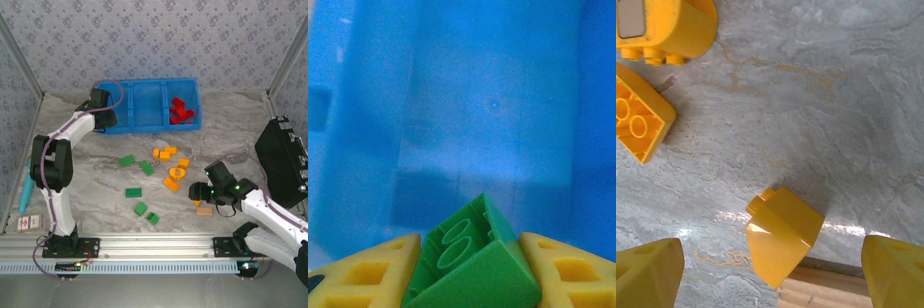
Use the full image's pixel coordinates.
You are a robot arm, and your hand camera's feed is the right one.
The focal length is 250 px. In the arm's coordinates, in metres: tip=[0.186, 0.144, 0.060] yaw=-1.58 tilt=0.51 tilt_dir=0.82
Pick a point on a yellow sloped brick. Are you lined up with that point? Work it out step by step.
Yellow sloped brick: at (782, 237)
Where the gripper would land: (786, 232)
Error right in the image ≈ -0.002 m
Error up in the image ≈ -0.002 m
Image right, in the arm's axes = (cos(yaw), sin(yaw)) = (cos(-1.58), sin(-1.58)) = (-0.009, -1.000)
Image up, in the arm's axes = (-sin(yaw), cos(yaw)) = (1.000, -0.009)
Move = error right * image right + error up * image up = -0.002 * (-0.009, -1.000) + (-0.002) * (1.000, -0.009) = (-0.002, 0.002) m
Target = tip + move = (0.186, 0.144) + (-0.002, 0.002) = (0.184, 0.146) m
Distance to move = sqrt((-0.002)^2 + 0.002^2) = 0.003 m
Lined up (within 0.02 m)? 0.003 < 0.02, so yes
